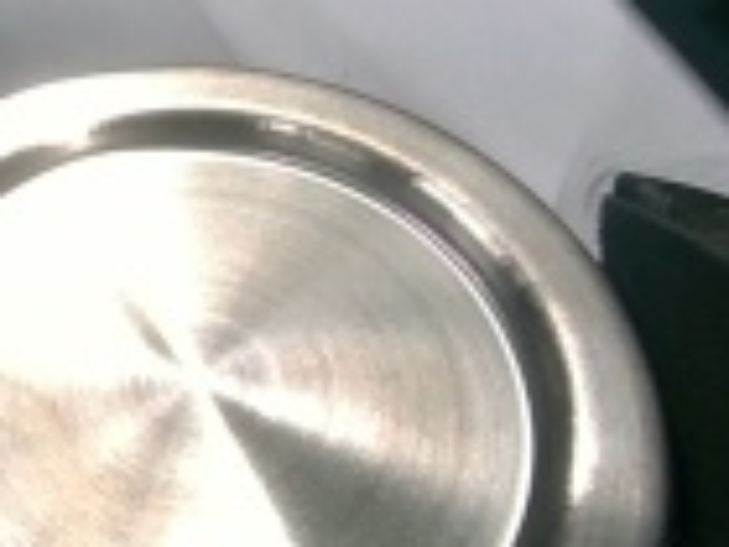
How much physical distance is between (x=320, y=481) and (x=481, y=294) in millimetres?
20

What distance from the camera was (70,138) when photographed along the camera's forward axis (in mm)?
90

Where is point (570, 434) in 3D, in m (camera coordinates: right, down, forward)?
(0.013, 0.011, 0.085)

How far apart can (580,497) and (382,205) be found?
0.086 ft

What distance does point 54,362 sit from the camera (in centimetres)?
8.1

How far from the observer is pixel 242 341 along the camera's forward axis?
0.281 feet

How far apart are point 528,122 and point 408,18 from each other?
0.163 ft

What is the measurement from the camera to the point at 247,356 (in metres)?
0.085

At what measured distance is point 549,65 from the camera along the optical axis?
318 mm

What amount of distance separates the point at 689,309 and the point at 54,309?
0.154ft

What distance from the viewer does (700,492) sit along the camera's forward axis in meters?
0.093

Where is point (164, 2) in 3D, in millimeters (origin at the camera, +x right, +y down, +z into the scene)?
(-58, -79, 322)

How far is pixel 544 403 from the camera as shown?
0.284 ft

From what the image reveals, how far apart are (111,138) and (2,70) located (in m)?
0.225

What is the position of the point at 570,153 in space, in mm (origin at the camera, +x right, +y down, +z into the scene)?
(48, -30, 296)

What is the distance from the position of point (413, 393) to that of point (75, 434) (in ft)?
0.080

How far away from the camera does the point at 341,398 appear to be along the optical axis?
8.5 centimetres

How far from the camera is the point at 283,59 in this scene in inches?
12.24
